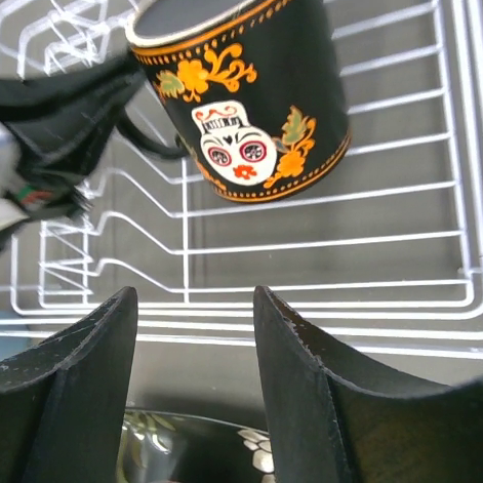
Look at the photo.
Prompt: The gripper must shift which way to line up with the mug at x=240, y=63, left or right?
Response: Right!

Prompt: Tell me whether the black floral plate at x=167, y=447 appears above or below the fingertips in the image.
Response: The black floral plate at x=167, y=447 appears below the fingertips in the image.

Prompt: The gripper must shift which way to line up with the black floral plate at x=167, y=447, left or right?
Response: Left!

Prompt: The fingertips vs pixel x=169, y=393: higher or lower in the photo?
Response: In the photo, the fingertips appear higher than pixel x=169, y=393.

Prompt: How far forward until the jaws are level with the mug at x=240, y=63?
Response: Looks like 10.3 cm.

